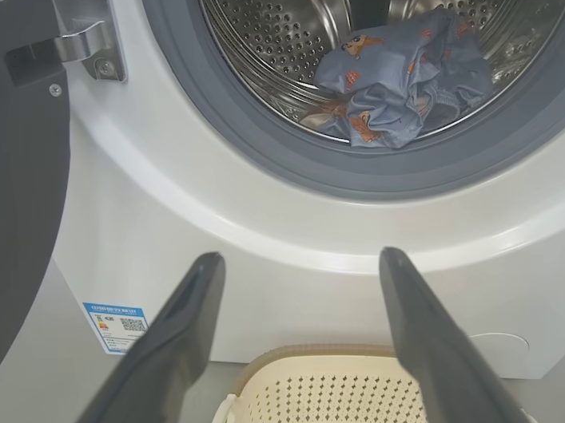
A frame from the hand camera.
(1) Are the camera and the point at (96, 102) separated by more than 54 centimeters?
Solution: no
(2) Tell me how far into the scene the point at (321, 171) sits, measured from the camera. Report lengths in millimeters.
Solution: 312 millimeters
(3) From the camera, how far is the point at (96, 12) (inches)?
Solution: 9.3 inches
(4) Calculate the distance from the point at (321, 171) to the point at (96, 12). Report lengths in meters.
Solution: 0.186 meters
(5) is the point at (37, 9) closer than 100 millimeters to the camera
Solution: no
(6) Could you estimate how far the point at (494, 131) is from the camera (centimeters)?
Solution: 29.2 centimeters
